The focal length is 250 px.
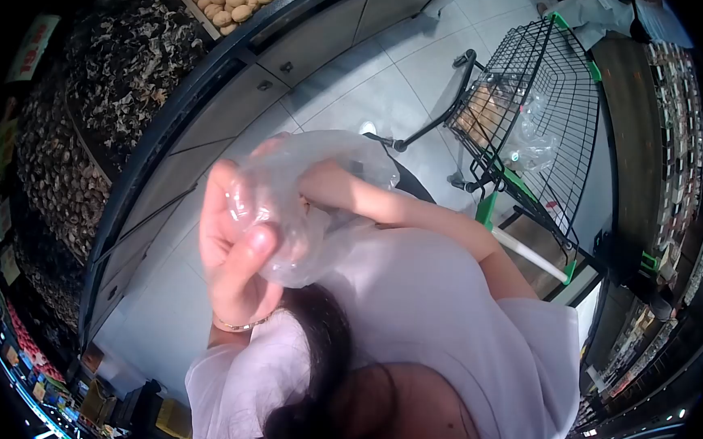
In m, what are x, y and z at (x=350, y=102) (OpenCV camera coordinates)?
(-0.005, -0.576, 1.135)

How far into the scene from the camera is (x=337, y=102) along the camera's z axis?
1.133 metres

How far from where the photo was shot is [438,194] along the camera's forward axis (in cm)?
134.6

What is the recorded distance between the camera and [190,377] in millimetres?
203

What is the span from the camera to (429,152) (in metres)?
1.262

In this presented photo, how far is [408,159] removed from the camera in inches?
48.96

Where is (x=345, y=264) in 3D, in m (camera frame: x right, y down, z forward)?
(-0.005, 0.038, 0.208)

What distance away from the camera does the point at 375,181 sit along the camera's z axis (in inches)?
12.14

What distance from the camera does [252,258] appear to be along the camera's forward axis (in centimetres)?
11.9

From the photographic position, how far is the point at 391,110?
1.158 metres

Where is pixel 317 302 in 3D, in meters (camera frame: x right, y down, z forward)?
(-0.024, 0.058, 0.167)

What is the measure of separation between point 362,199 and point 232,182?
0.159 metres

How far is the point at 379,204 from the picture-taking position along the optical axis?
0.861 feet
